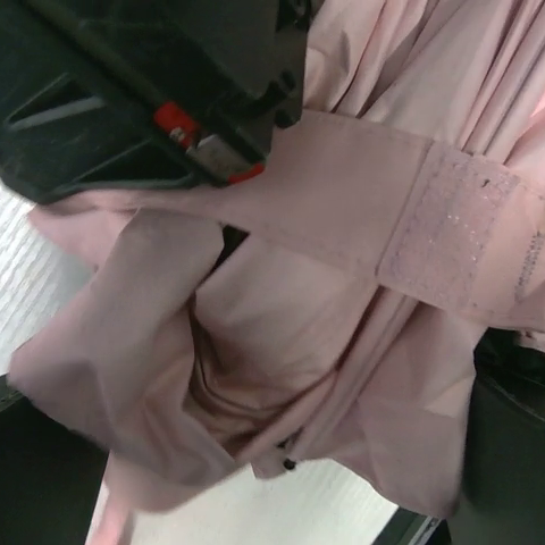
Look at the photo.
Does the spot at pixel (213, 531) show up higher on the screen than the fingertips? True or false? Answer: false
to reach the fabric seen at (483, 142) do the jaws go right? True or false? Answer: true
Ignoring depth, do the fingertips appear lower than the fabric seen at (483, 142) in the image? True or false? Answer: true
